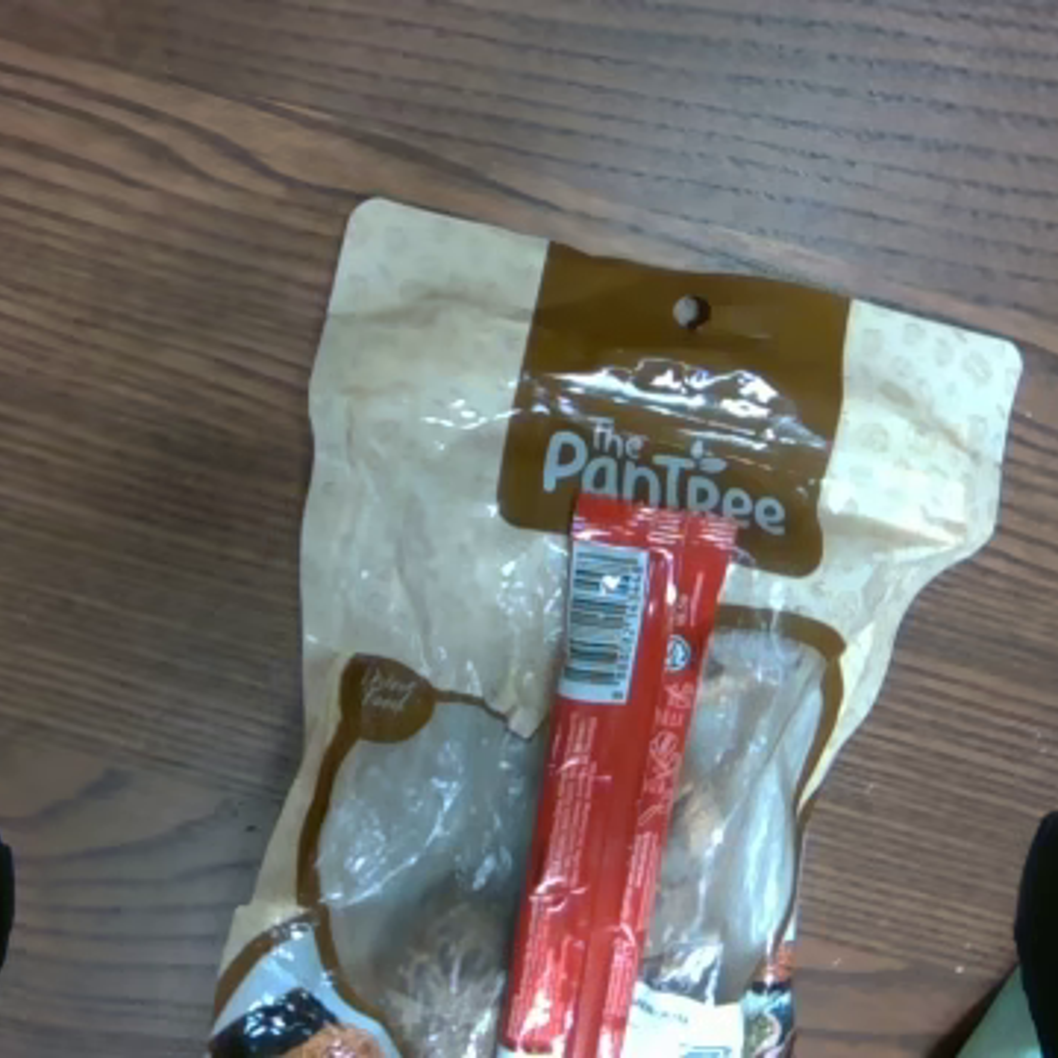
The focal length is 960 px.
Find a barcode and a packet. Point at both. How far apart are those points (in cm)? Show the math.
Barcode: pixel (609, 568), depth ≈ 19.6 cm
Packet: pixel (545, 371), depth ≈ 20.3 cm
Offset across the image ≈ 4.3 cm
Depth offset = 20.3 − 19.6 = 0.7 cm
Distance = √(offset across the image² + depth offset²) = √(4.3² + 0.7²) = 4.4 cm
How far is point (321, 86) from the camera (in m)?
0.207
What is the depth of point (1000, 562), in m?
0.228
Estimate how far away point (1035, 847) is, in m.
0.092
